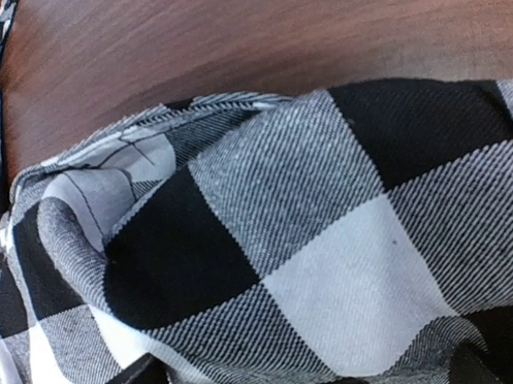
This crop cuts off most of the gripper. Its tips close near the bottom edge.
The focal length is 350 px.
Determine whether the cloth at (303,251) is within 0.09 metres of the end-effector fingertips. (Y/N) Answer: Y
